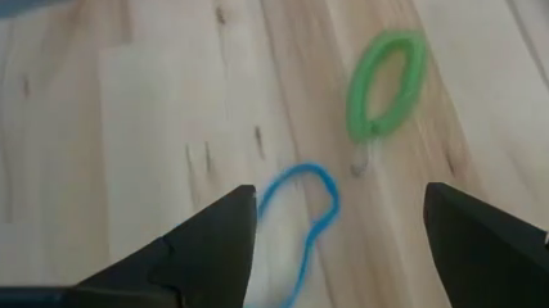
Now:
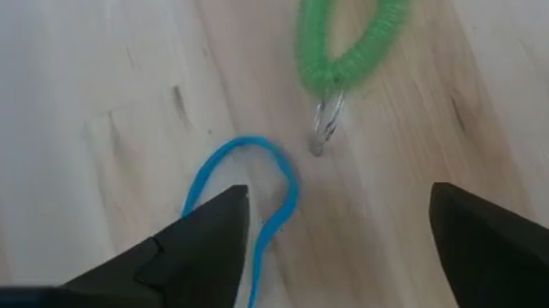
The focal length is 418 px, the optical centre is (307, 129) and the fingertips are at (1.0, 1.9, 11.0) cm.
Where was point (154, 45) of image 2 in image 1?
[244, 99]
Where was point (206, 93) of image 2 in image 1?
[278, 133]
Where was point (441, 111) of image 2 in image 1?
[439, 159]
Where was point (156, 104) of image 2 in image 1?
[241, 137]
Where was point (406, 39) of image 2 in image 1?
[417, 111]
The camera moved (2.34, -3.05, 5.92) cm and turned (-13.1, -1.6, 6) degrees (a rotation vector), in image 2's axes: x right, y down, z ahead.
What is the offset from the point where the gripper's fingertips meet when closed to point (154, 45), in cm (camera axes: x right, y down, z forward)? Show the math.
Match in image 1: (244, 99)
Lens distortion: small
With the camera's turn undone = (244, 99) rotated by (13.1, 1.6, -6) degrees = (245, 7)
Parallax in x = 245 - 154 = 91 px
Pixels from centre = 245 - 307 = -62 px
Depth = (focal length * move right - pixels from centre * move ahead) / parallax = (418 * 2.34 - (-62) * 5.92) / 91 = (978.12 - (-367.04)) / 91 = 1345.16 / 91 = 14.8 cm
Right of the camera = (x - centre x) * depth / focal length = (154 - 307) * 14.8 / 418 = -5.4 cm
Down from the camera = (y - centre y) * depth / focal length = (45 - 129) * 14.8 / 418 = -3.0 cm
From the fingertips = (right, down, depth) - fingertips = (-5.4, -3.0, 14.8) - (1.0, 1.9, 11.0) = (-6.4, -4.9, 3.8) cm
Between the fingers? no
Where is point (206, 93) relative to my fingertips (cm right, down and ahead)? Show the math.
Match in image 1: (278, 133)
Lens distortion: small
With the camera's turn undone = (278, 133) rotated by (13.1, 1.6, -6) degrees = (285, 39)
Parallax in x = 285 - 206 = 79 px
Pixels from centre = 285 - 307 = -22 px
Depth = (focal length * move right - pixels from centre * move ahead) / parallax = (418 * 2.34 - (-22) * 5.92) / 79 = (978.12 - (-130.24)) / 79 = 1108.36 / 79 = 14.0 cm
Right of the camera = (x - centre x) * depth / focal length = (206 - 307) * 14.0 / 418 = -3.4 cm
Down from the camera = (y - centre y) * depth / focal length = (93 - 129) * 14.0 / 418 = -1.2 cm
From the fingertips = (right, down, depth) - fingertips = (-3.4, -1.2, 14.0) - (1.0, 1.9, 11.0) = (-4.4, -3.1, 3.0) cm
Between the fingers? no
